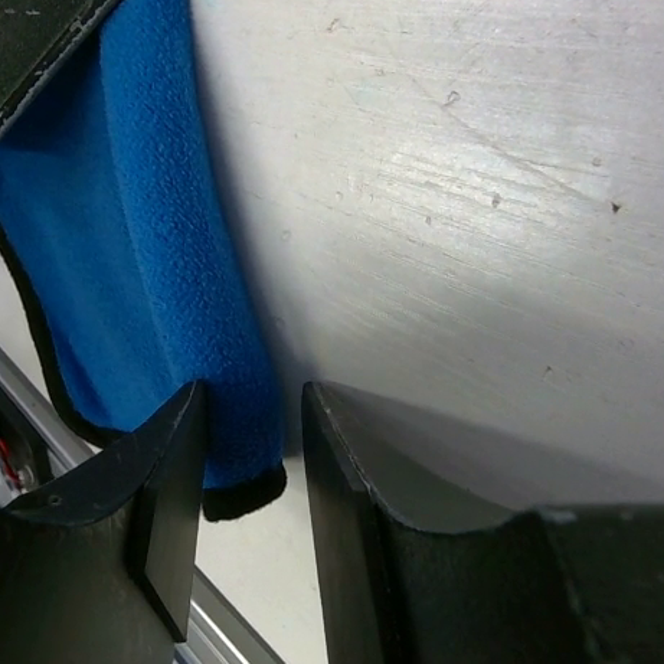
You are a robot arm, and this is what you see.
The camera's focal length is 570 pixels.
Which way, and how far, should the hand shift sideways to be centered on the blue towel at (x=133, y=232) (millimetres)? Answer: 33 mm left
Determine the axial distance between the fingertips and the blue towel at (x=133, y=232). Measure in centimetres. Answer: ~3.5 cm
